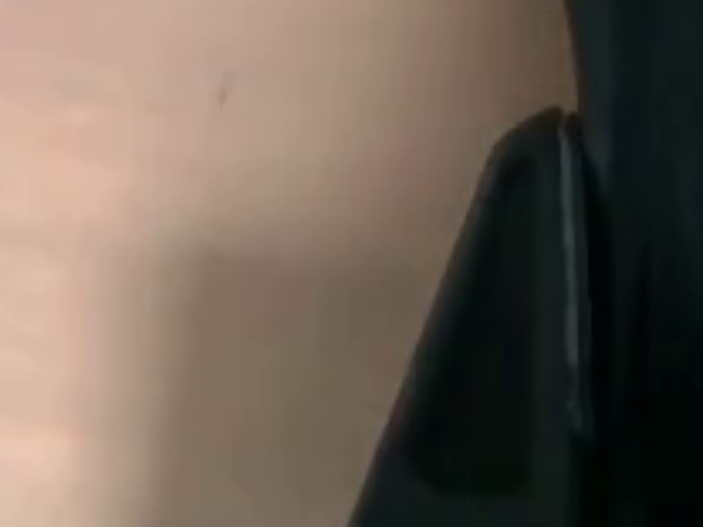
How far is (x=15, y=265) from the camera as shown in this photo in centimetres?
14.1

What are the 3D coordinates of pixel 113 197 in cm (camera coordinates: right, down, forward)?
(-2.8, -0.8, 14.2)

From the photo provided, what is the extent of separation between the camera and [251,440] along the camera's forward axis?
13.1cm

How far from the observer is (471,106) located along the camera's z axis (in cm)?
13.7

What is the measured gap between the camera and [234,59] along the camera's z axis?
0.143 meters

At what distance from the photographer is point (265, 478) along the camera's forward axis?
130mm

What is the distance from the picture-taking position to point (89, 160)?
0.143m

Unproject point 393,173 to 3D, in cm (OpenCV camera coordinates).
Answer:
(0.5, -1.1, 13.8)

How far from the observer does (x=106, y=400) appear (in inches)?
5.32

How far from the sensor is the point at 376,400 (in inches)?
5.13

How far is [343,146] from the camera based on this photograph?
139mm

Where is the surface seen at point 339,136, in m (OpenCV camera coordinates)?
(-0.001, -0.016, 0.139)
